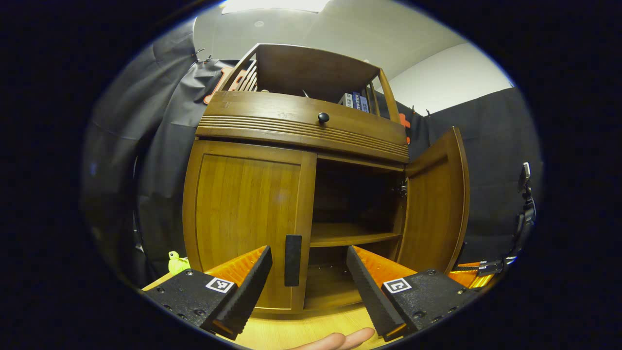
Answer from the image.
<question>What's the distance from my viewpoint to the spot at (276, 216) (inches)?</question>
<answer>10.5 inches.</answer>
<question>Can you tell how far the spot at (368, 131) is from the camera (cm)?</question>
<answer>33.9 centimeters.</answer>
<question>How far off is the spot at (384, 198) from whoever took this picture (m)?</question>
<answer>0.412 meters.</answer>
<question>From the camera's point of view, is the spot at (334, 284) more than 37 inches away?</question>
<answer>No.</answer>
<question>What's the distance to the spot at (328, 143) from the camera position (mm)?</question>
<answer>305 millimeters.</answer>
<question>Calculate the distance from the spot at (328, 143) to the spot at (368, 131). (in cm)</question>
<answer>11.8 centimeters.</answer>
